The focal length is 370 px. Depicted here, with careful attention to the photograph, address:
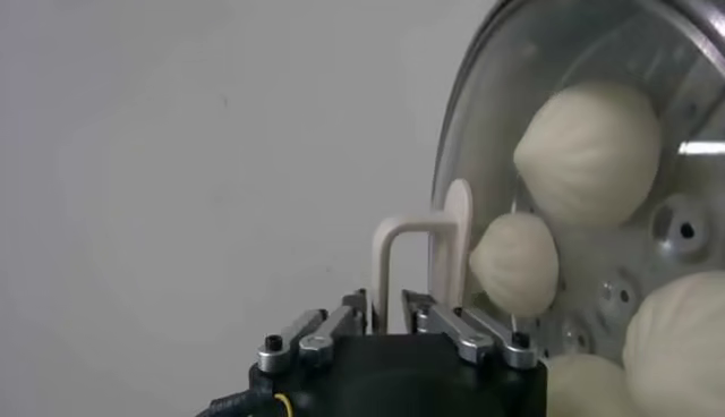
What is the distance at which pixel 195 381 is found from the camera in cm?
54.6

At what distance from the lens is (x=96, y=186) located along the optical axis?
19.94 inches

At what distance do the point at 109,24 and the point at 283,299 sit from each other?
1.414 feet

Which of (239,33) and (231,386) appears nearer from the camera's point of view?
(239,33)

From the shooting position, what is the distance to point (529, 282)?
0.853ft

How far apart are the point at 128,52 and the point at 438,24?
1.352 feet

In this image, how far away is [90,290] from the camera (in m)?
0.52

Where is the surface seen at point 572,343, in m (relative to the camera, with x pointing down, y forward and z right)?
(0.085, 0.245, 0.139)

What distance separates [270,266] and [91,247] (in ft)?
0.82

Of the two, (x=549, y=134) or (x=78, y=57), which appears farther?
(x=78, y=57)

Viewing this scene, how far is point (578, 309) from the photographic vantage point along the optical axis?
9.45 inches

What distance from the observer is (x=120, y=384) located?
542 mm

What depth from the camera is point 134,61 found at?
0.49 metres

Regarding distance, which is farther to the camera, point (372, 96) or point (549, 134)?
point (372, 96)

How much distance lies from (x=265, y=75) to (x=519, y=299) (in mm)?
414

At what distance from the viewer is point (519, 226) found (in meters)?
0.28

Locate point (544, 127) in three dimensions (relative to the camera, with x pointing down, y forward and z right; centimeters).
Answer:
(-4.7, 19.9, 9.7)
